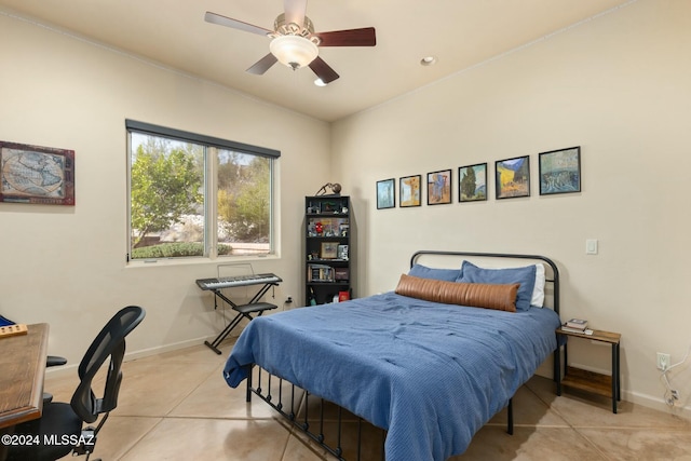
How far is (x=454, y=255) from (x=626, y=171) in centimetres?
160

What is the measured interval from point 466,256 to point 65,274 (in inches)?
151

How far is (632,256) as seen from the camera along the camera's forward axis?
242 cm

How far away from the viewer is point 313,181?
4.82 m

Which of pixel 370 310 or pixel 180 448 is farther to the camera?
pixel 370 310

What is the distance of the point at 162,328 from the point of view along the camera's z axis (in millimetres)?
3365

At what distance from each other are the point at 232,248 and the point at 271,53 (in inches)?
99.8

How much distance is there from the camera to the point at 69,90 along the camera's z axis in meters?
2.83

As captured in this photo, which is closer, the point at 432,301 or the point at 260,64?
the point at 260,64

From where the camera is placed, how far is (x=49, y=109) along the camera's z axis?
2736mm

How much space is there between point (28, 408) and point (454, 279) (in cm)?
303

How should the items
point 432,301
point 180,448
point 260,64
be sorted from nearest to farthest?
1. point 180,448
2. point 260,64
3. point 432,301

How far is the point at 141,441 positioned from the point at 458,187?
11.2 feet

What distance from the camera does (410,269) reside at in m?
3.80

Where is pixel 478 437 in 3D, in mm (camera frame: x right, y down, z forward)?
(838, 1302, 1979)

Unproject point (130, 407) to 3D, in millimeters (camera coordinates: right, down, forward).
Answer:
(-1585, 1303, 2318)

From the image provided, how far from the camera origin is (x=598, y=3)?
8.08ft

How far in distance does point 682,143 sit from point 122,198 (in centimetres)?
469

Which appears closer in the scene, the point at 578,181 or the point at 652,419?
the point at 652,419

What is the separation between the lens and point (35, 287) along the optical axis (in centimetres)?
266

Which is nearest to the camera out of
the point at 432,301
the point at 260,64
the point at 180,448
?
the point at 180,448

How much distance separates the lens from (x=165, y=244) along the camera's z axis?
355cm

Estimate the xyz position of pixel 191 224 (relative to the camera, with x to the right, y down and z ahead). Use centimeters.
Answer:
(-182, -8, 374)
